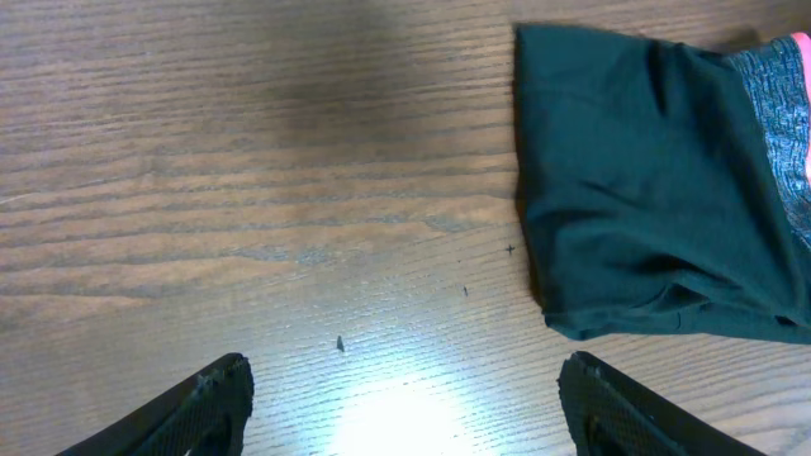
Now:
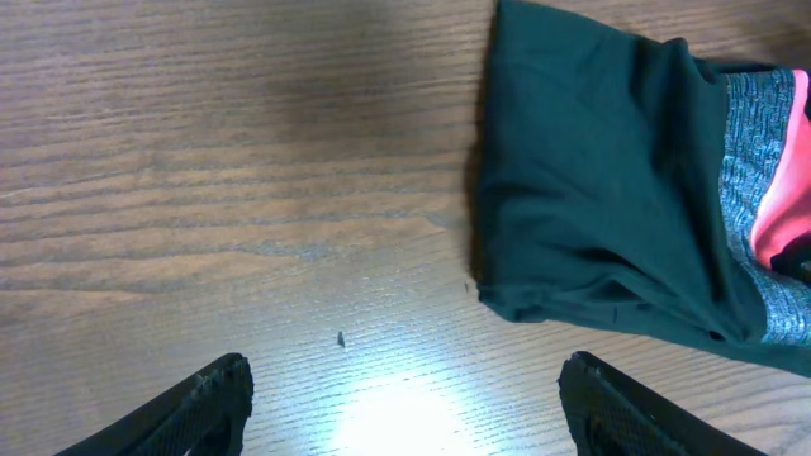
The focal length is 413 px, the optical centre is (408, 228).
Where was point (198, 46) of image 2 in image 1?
[198, 52]
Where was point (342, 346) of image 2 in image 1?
[342, 350]
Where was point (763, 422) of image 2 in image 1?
[762, 426]
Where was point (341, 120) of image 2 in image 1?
[340, 126]
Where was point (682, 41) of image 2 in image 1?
[683, 45]
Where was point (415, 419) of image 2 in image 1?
[414, 424]
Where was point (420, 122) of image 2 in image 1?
[418, 127]
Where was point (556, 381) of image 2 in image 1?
[556, 382]
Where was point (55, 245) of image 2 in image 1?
[55, 250]
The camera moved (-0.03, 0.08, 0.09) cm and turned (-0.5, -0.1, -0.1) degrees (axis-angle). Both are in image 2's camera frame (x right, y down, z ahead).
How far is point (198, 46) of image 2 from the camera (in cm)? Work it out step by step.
Match in image 1: (198, 52)
Lens distortion: small
Without the rotation = (198, 52) rotated by (0.5, 0.1, 0.1) degrees = (198, 48)
Shift in y = 48 − 46 = 2 px, too small to triangulate
Estimated depth ≈ 23.7 cm
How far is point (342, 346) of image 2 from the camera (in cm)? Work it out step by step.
Match in image 1: (342, 350)
Lens distortion: small
Without the rotation = (342, 350) rotated by (0.5, 0.1, 0.1) degrees = (343, 346)
Shift in x = 343 − 342 = 1 px, too small to triangulate
Estimated depth ≈ 24.1 cm
